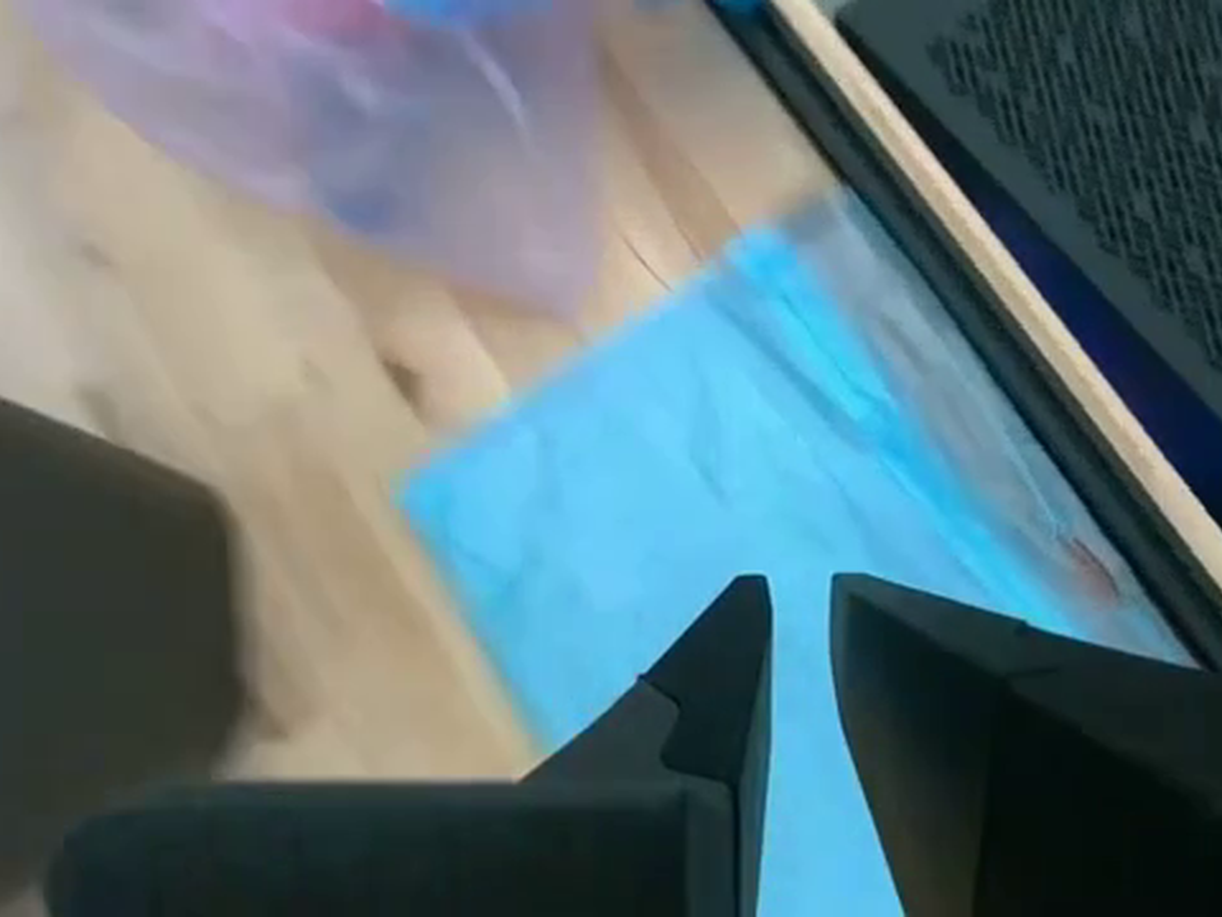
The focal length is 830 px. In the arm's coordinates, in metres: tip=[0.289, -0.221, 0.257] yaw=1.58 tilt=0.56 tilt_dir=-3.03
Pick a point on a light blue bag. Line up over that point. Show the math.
Light blue bag: at (742, 436)
Spot straight below the gripper: (783, 620)
Gap right in the picture ≈ -0.018 m
Gap up in the picture ≈ 0.081 m
Picture right, in the arm's axes = (cos(yaw), sin(yaw)) = (cos(1.58), sin(1.58)) = (-0.009, 1.000)
Picture up, in the arm's axes = (-sin(yaw), cos(yaw)) = (-1.000, -0.009)
Move = gap right × picture right + gap up × picture up = -0.018 × (-0.009, 1.000) + 0.081 × (-1.000, -0.009) = (-0.081, -0.019) m
New position = tip + move = (0.289, -0.221) + (-0.081, -0.019) = (0.208, -0.240) m
Length of the move = √((-0.081)² + (-0.019)²) = 0.083 m
Lined up to begin with (within 0.02 m)? 0.083 ≥ 0.02, so no
